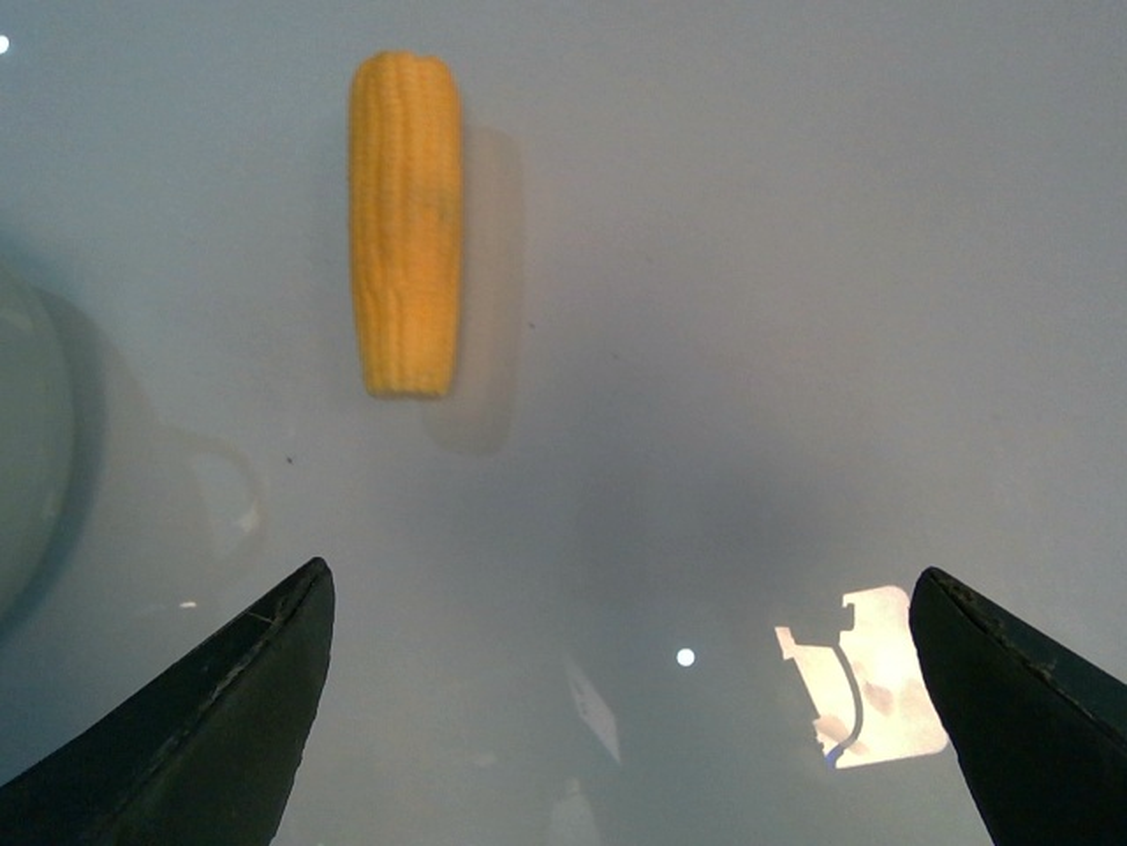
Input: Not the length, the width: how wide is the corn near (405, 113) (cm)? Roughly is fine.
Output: My estimate is 5cm.
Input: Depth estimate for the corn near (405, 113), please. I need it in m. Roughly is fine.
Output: It's roughly 0.30m from the lens.
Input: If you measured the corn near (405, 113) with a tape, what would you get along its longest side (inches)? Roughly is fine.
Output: Looks like 6in.
